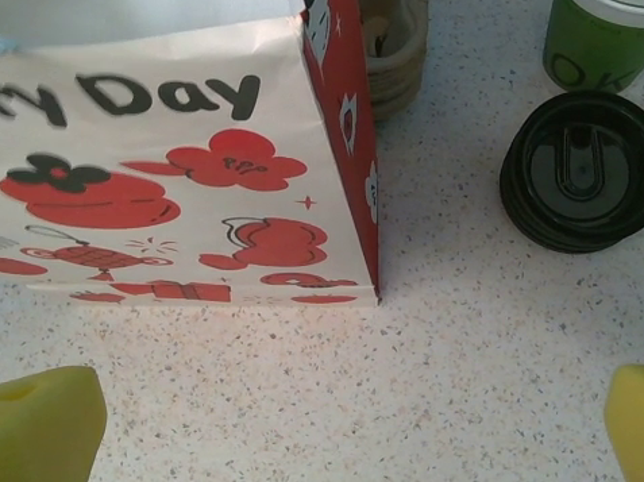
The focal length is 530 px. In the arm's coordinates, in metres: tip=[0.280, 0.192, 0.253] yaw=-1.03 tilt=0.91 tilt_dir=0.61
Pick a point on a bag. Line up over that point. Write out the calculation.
Bag: pixel (170, 143)
Spot straight below the gripper: (388, 433)
Gap right in the picture ≈ -0.052 m
Gap up in the picture ≈ 0.067 m
Picture right, in the arm's axes = (cos(yaw), sin(yaw)) = (cos(-1.03), sin(-1.03)) = (0.515, -0.857)
Picture up, in the arm's axes = (-sin(yaw), cos(yaw)) = (0.857, 0.515)
Move = gap right × picture right + gap up × picture up = -0.052 × (0.515, -0.857) + 0.067 × (0.857, 0.515) = (0.031, 0.079) m
New position = tip + move = (0.280, 0.192) + (0.031, 0.079) = (0.311, 0.271) m
Length of the move = √(0.031² + 0.079²) = 0.085 m
Already lined up (within 0.02 m)? 0.085 ≥ 0.02, so no
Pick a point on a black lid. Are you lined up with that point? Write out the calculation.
Black lid: pixel (587, 169)
Spot straight below the gripper: (388, 433)
Gap right in the picture ≈ 0.128 m
Gap up in the picture ≈ 0.143 m
Picture right, in the arm's axes = (cos(yaw), sin(yaw)) = (cos(-1.03), sin(-1.03)) = (0.515, -0.857)
Picture up, in the arm's axes = (-sin(yaw), cos(yaw)) = (0.857, 0.515)
Move = gap right × picture right + gap up × picture up = 0.128 × (0.515, -0.857) + 0.143 × (0.857, 0.515) = (0.188, -0.036) m
New position = tip + move = (0.280, 0.192) + (0.188, -0.036) = (0.468, 0.156) m
Length of the move = √(0.188² + (-0.036)²) = 0.191 m
Lined up (within 0.02 m)? 0.191 ≥ 0.02, so no
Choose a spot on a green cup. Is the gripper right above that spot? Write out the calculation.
Green cup: pixel (602, 41)
Spot straight below the gripper: (388, 433)
Gap right in the picture ≈ 0.140 m
Gap up in the picture ≈ 0.211 m
Picture right, in the arm's axes = (cos(yaw), sin(yaw)) = (cos(-1.03), sin(-1.03)) = (0.515, -0.857)
Picture up, in the arm's axes = (-sin(yaw), cos(yaw)) = (0.857, 0.515)
Move = gap right × picture right + gap up × picture up = 0.140 × (0.515, -0.857) + 0.211 × (0.857, 0.515) = (0.253, -0.011) m
New position = tip + move = (0.280, 0.192) + (0.253, -0.011) = (0.533, 0.181) m
Length of the move = √(0.253² + (-0.011)²) = 0.253 m
Lined up (within 0.02 m)? 0.253 ≥ 0.02, so no
